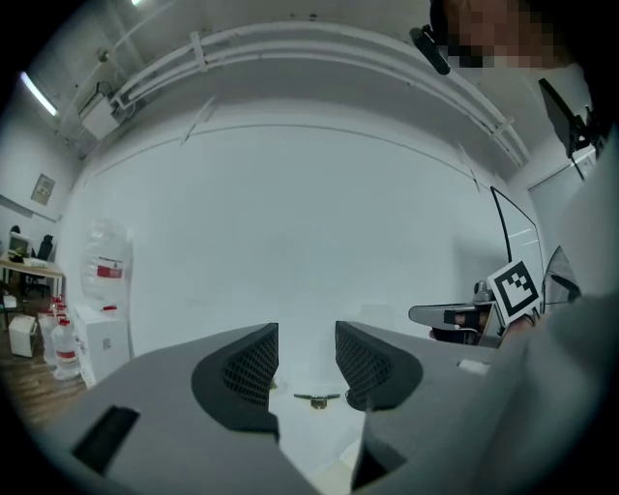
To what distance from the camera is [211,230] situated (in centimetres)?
61.6

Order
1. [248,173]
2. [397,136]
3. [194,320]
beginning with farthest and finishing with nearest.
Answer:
[397,136] > [248,173] > [194,320]

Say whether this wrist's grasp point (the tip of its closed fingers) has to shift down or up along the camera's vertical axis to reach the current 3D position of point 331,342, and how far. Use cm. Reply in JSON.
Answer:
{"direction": "down", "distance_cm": 33.5}

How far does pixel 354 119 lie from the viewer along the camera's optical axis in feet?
2.852

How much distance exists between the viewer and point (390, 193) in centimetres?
71.7

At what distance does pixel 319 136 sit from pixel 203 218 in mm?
826

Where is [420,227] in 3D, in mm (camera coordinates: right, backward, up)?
(602, -683, 111)

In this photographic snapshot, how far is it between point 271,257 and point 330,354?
0.475 m

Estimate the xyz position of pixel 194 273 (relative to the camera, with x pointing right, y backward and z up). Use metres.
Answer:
(-0.531, -0.566, -0.117)

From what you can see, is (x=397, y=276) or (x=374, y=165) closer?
(x=397, y=276)

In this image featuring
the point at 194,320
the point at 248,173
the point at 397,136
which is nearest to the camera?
the point at 194,320

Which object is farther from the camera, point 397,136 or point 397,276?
point 397,136

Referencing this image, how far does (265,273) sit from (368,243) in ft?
1.562

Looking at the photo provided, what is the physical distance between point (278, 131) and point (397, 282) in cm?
111.9

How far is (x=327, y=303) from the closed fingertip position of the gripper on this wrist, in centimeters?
49.6

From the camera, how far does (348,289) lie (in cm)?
58.8

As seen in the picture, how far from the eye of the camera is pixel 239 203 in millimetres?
653

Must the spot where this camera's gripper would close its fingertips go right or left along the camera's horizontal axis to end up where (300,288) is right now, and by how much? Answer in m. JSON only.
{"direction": "left", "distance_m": 0.047}

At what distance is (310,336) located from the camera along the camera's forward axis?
21.02 inches

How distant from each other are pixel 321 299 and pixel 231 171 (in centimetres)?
80.3

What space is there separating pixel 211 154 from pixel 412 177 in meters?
1.286

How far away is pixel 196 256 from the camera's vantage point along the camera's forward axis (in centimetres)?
58.4

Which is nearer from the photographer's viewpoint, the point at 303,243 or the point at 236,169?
the point at 303,243

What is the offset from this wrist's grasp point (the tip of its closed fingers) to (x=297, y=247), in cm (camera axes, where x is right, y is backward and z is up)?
(-6.2, -50.8, 5.3)

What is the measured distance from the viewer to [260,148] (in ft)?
2.436

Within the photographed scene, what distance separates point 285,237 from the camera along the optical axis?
0.627 m

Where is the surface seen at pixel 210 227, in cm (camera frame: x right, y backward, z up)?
(-47.9, -61.9, 9.7)
